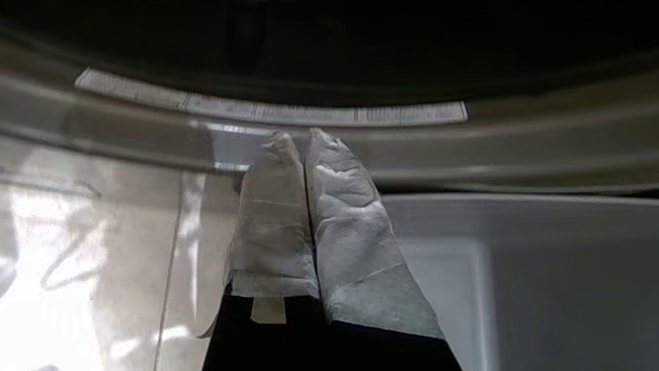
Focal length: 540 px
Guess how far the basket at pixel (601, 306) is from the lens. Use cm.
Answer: About 54.7 cm.
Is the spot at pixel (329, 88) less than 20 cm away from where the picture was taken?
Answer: No.
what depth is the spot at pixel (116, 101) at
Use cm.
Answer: About 33.1 cm.
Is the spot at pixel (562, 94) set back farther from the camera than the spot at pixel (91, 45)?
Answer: Yes.
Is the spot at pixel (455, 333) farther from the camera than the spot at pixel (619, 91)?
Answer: Yes.
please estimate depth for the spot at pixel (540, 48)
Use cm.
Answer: About 29.2 cm.
